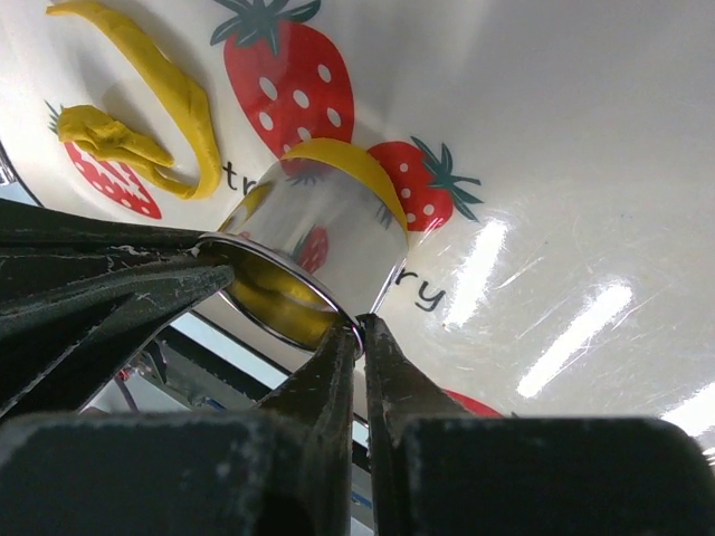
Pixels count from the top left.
line length the surface at (342, 419) to the surface at (115, 347) - 4 in
the surface at (558, 246) / the surface at (288, 336) distance - 3 in
camera-to-surface at (629, 32) distance - 4 in
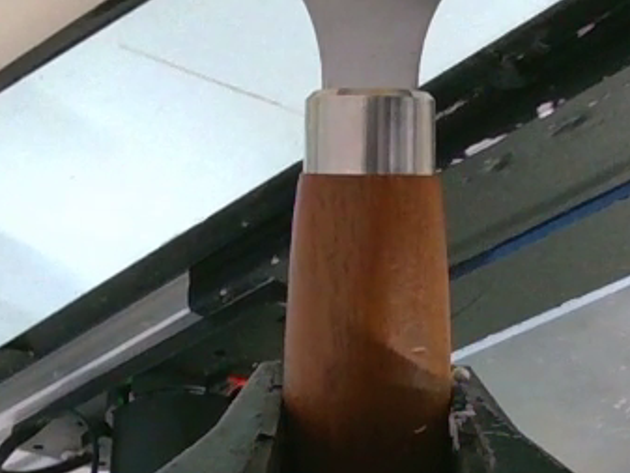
line length the surface at (574, 285) to the surface at (210, 2) - 8 in
the surface at (30, 96) / the surface at (412, 193) distance - 7 in
camera-to-surface at (429, 249) distance - 4 in
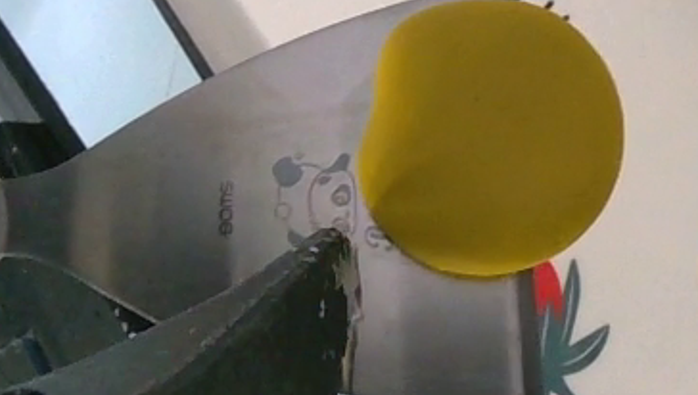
line length the surface at (277, 133) to the surface at (449, 388) - 2 in
the surface at (58, 177) / the surface at (37, 307) distance - 11 in
camera-to-surface at (277, 133) distance - 6 in
